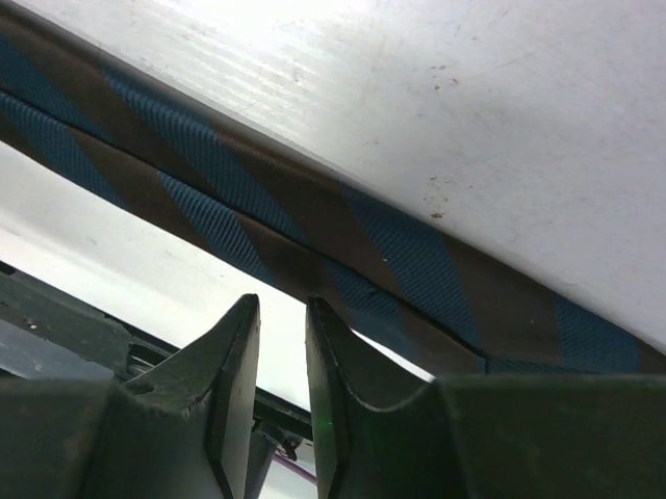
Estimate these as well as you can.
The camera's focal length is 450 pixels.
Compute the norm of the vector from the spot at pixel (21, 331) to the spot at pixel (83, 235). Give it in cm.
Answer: Looks like 28.4 cm.
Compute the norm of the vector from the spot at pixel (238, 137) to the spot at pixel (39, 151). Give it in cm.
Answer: Looks like 7.4 cm.
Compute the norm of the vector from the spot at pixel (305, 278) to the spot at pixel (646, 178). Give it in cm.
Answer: Looks like 9.2 cm.
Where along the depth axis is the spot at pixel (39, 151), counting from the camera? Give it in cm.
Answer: 13.3 cm or so.
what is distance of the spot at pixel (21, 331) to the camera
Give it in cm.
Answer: It's roughly 39.0 cm from the lens.
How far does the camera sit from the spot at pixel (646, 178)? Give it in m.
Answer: Approximately 0.090 m.
